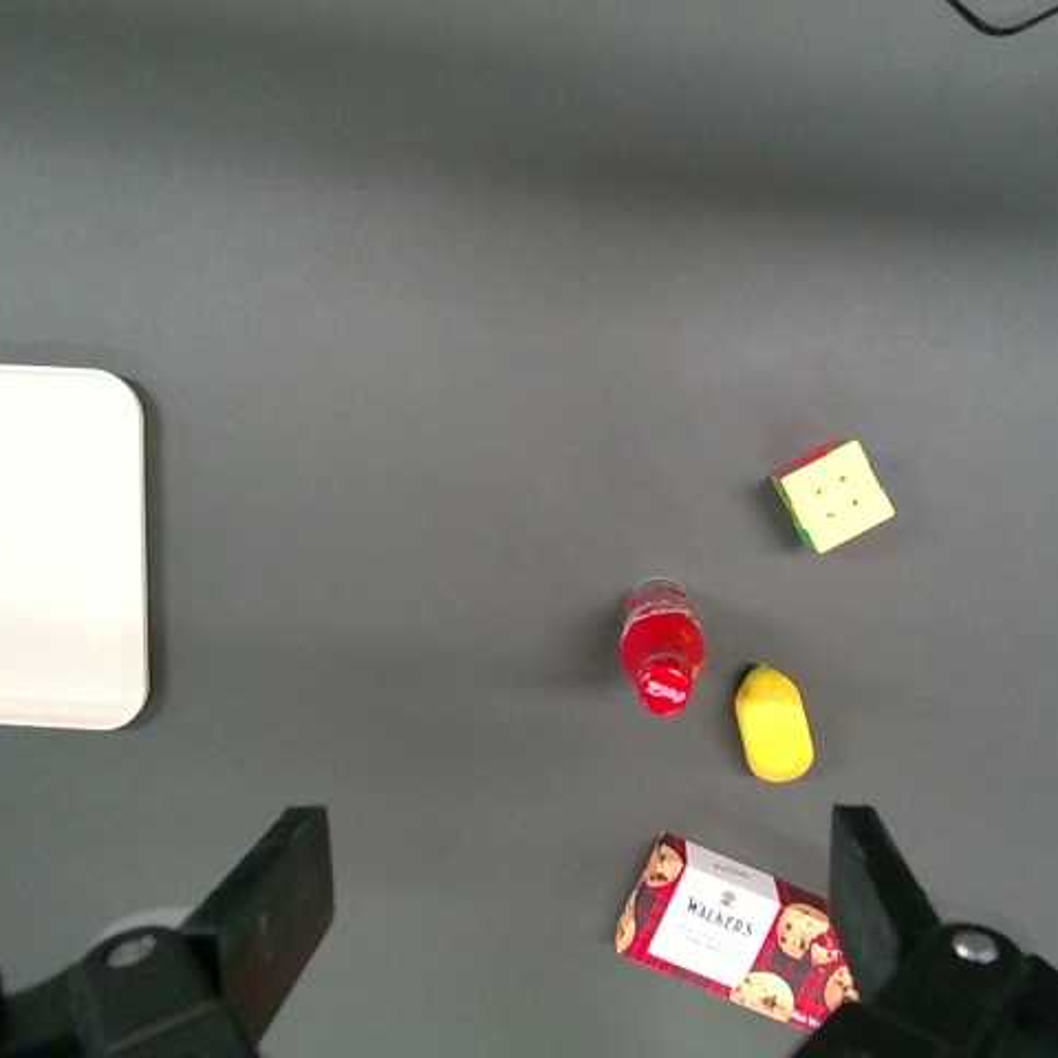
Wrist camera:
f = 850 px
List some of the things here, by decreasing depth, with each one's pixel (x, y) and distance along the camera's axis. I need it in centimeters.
1. red cookie box: [765, 944]; 60.5 cm
2. yellow lemon: [774, 728]; 58.2 cm
3. yellow cube: [832, 494]; 55.7 cm
4. red bottle: [662, 644]; 46.5 cm

